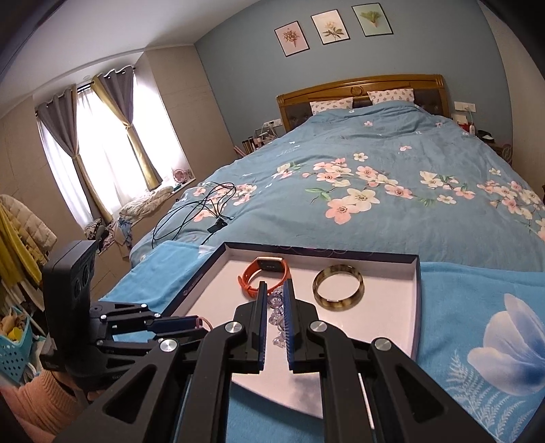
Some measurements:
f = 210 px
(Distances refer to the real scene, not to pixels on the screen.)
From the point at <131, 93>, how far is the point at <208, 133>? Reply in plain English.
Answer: In the real scene, the point at <131, 93> and the point at <208, 133> are separated by 123.3 cm, point to point.
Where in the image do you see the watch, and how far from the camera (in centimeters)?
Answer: <268, 272>, 30.0 cm
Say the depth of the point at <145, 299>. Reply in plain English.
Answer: The range from the camera to the point at <145, 299> is 33.1 cm.
